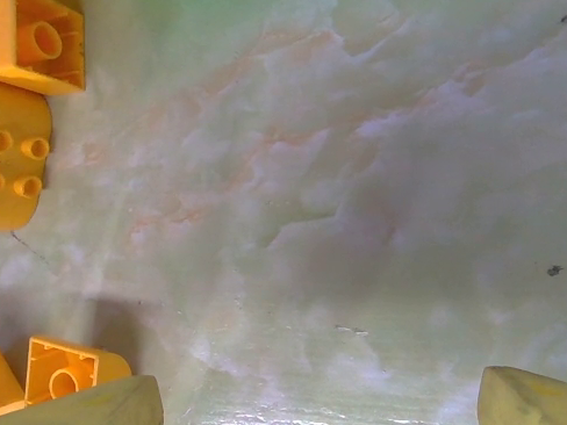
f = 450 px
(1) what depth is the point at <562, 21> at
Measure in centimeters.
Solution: around 12.4 cm
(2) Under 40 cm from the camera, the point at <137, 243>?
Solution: yes
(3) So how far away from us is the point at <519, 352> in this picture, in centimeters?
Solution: around 12.7 cm
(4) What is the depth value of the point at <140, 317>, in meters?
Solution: around 0.178 m
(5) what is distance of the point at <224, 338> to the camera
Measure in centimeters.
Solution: around 16.4 cm
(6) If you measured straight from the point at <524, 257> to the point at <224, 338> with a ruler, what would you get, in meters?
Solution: around 0.103 m
